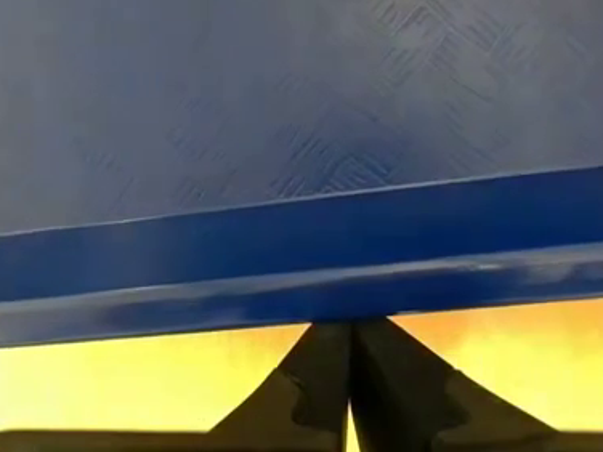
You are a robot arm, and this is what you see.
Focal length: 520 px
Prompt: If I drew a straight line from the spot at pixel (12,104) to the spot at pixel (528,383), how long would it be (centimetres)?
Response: Estimated: 13.1 centimetres.

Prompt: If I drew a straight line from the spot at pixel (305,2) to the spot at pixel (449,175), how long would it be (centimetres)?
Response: Estimated: 4.7 centimetres.

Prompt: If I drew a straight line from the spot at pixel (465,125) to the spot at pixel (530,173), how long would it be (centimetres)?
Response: Estimated: 1.7 centimetres.

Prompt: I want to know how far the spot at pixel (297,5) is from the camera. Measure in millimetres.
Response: I'd estimate 108 millimetres.

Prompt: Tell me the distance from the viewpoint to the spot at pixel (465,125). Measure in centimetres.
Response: Depth: 11.0 centimetres.

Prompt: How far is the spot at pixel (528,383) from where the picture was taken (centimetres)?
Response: About 11.4 centimetres from the camera.

